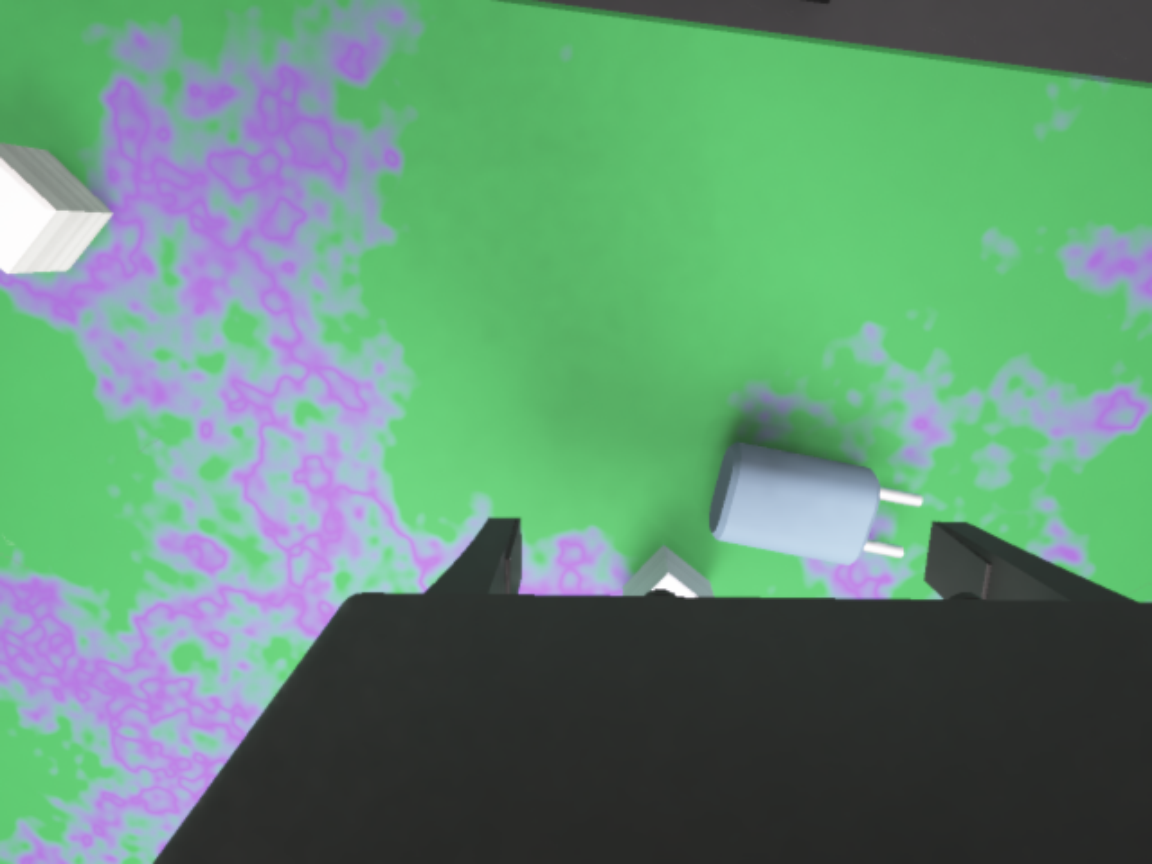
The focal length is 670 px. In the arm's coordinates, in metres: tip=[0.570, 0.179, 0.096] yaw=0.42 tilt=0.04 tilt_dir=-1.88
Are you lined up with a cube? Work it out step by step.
Cube: pixel (44, 213)
Going straight down, the gripper lands at: (672, 410)
Error right in the image ≈ -0.186 m
Error up in the image ≈ 0.064 m
Image right, in the arm's axes = (cos(yaw), sin(yaw)) = (cos(0.42), sin(0.42)) = (0.913, 0.408)
Image up, in the arm's axes = (-sin(yaw), cos(yaw)) = (-0.408, 0.913)
Move = error right × image right + error up × image up = -0.186 × (0.913, 0.408) + 0.064 × (-0.408, 0.913) = (-0.196, -0.017) m
Goal = tip + move = (0.570, 0.179) + (-0.196, -0.017) = (0.374, 0.162) m
Distance to move = √((-0.196)² + (-0.017)²) = 0.197 m
Lined up (within 0.02 m)? 0.197 ≥ 0.02, so no
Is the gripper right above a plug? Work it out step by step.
Plug: pixel (800, 504)
Going straight down, the gripper lands at: (672, 410)
Error right in the image ≈ 0.039 m
Error up in the image ≈ -0.025 m
Image right, in the arm's axes = (cos(yaw), sin(yaw)) = (cos(0.42), sin(0.42)) = (0.913, 0.408)
Image up, in the arm's axes = (-sin(yaw), cos(yaw)) = (-0.408, 0.913)
Move = error right × image right + error up × image up = 0.039 × (0.913, 0.408) + (-0.025) × (-0.408, 0.913) = (0.046, -0.007) m
Goal = tip + move = (0.570, 0.179) + (0.046, -0.007) = (0.616, 0.172) m
Distance to move = √(0.046² + (-0.007)²) = 0.047 m
Lined up (within 0.02 m)? 0.047 ≥ 0.02, so no
